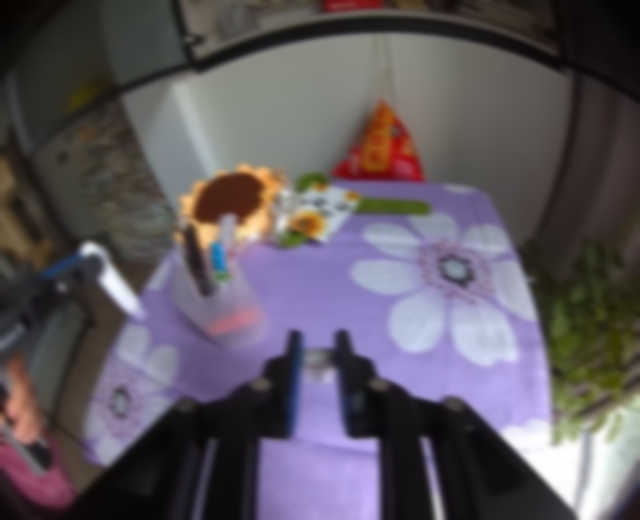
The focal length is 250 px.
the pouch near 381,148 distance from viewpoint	45.0 centimetres
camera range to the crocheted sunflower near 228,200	35.5 centimetres
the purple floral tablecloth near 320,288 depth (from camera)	29.9 centimetres
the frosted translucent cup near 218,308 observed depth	20.5 centimetres
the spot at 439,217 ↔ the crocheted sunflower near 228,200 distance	32.9 centimetres
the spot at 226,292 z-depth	19.9 centimetres
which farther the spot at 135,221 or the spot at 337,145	The spot at 135,221
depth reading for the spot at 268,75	46.0 centimetres
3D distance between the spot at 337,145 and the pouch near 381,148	17.8 centimetres
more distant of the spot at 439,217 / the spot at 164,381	The spot at 439,217
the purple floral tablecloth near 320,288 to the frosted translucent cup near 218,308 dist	13.1 centimetres
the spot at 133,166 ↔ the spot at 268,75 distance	72.4 centimetres
